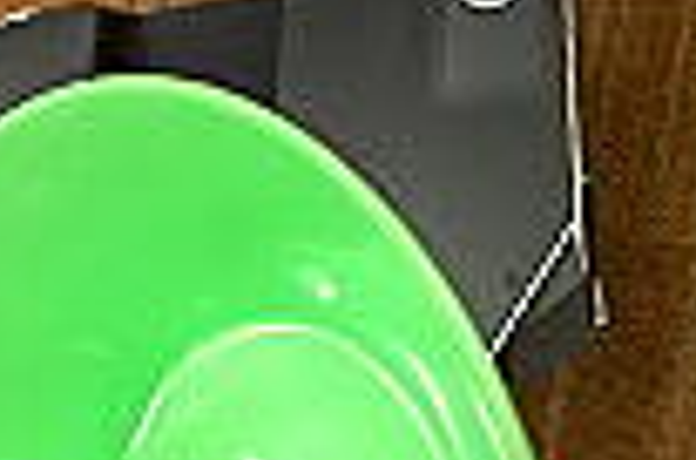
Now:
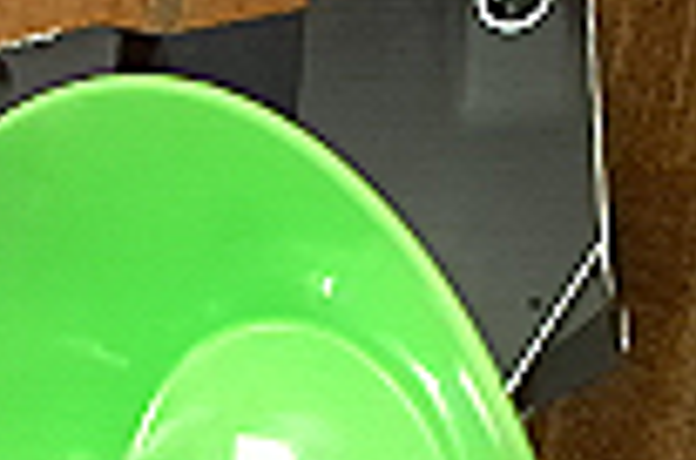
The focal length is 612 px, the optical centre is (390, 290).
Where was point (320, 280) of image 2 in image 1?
moved
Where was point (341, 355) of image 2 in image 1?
moved
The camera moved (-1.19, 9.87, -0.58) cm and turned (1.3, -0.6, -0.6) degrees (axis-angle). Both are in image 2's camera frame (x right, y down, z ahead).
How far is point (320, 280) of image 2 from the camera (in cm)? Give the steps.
Match in image 1: it moved, so can't triangulate
Depth ≈ 16.1 cm
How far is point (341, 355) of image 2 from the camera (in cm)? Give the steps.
Match in image 1: it moved, so can't triangulate
Depth ≈ 16.5 cm
